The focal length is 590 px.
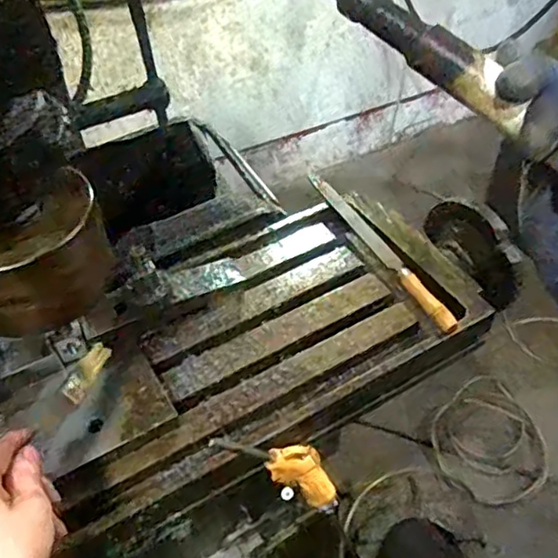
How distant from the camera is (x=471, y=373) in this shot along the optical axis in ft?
4.825

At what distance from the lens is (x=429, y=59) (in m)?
0.307

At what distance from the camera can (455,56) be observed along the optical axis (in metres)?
0.299

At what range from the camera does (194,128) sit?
0.799 metres

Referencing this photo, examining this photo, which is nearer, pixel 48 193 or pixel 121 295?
pixel 48 193

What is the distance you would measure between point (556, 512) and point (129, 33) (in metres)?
1.558

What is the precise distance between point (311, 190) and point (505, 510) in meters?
1.267

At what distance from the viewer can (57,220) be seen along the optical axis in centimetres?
43.6

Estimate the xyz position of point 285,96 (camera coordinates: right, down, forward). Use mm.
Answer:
(22, -600, 1931)

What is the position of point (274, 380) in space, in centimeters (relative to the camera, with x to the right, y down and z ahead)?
(-0.4, 9.5, 54.9)

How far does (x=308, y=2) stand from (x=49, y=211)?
1.572 m

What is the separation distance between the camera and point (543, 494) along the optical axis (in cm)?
137.3

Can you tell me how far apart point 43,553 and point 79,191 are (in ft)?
0.828

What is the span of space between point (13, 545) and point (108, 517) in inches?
5.27

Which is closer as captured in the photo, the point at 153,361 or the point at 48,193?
the point at 48,193

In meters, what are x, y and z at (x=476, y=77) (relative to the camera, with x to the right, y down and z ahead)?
(0.098, -0.100, 0.290)

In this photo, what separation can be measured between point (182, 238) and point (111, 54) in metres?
1.089

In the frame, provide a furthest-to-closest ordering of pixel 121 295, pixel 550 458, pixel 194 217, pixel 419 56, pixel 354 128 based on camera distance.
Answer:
pixel 354 128 → pixel 550 458 → pixel 194 217 → pixel 121 295 → pixel 419 56

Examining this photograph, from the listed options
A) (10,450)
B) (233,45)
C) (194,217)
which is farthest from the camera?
(233,45)

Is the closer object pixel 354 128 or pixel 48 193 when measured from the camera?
pixel 48 193

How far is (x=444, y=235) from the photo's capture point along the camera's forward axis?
0.754 m

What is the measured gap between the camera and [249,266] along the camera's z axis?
0.638 meters

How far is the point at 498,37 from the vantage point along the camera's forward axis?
226.8cm
